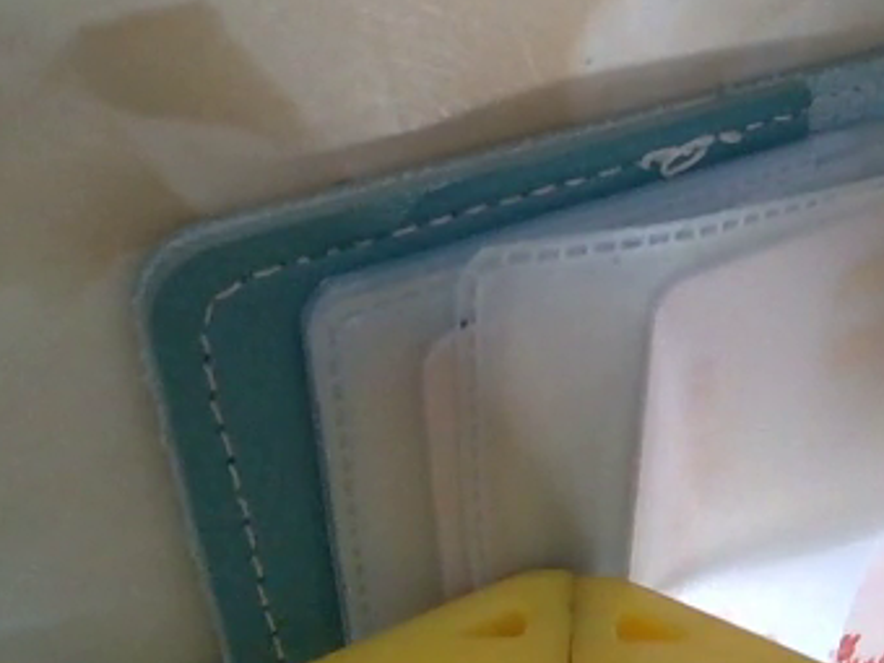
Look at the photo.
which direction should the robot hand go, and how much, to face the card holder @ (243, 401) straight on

0.9 inches left, 1.3 inches up

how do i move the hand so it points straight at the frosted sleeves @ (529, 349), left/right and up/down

0.1 inches left, 1.2 inches up

